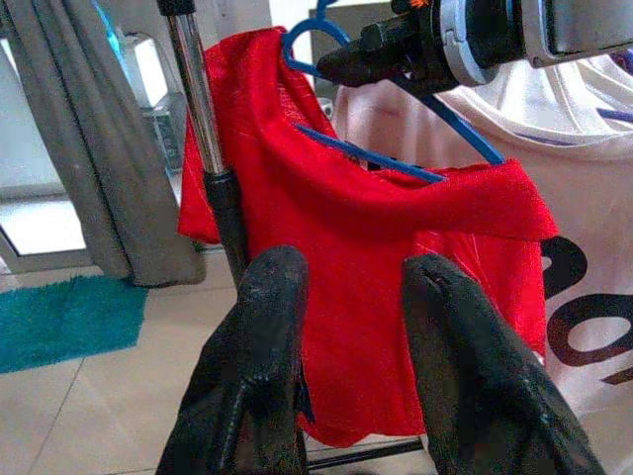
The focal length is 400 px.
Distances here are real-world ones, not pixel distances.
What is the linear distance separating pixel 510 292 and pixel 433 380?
0.841ft

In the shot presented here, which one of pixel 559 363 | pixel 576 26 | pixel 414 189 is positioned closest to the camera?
pixel 576 26

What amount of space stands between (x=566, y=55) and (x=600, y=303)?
0.868 feet

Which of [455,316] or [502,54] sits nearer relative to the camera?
[455,316]

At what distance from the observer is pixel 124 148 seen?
1003mm

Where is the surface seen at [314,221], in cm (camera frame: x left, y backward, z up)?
(0.6, -35.2, 1.5)

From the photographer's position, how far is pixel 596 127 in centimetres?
38.2

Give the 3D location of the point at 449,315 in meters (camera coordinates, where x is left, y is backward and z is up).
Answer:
(-0.023, -0.071, -0.014)

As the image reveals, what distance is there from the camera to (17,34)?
84.9cm

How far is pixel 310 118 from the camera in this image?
0.35 metres

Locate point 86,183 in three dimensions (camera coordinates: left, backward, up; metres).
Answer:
(0.605, -1.037, 0.141)

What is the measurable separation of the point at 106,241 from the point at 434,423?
1.24 metres

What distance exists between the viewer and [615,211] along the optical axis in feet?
1.10

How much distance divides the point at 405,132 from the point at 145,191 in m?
0.86

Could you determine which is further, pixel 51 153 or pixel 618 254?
pixel 51 153

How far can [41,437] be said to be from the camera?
0.95 metres

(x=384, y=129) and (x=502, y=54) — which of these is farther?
(x=384, y=129)

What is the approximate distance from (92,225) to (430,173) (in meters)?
1.07

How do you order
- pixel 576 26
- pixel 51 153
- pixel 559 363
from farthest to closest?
pixel 51 153, pixel 559 363, pixel 576 26

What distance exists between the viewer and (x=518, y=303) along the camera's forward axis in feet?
0.99

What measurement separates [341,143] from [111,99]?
83.0 centimetres

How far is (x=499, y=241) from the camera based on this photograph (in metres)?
0.29

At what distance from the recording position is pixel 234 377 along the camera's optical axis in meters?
0.06
